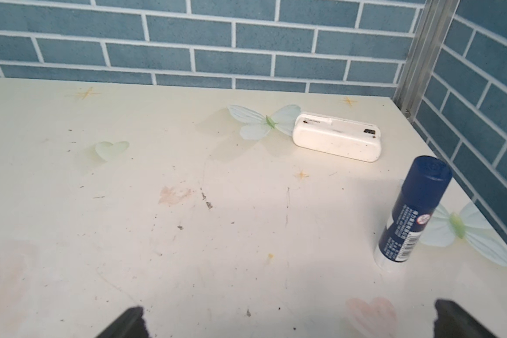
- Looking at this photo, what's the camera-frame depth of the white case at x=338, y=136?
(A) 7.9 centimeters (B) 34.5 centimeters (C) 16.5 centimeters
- B
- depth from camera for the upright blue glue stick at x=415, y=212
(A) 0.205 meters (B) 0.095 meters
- A
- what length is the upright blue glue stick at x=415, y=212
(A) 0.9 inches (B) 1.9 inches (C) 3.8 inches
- C
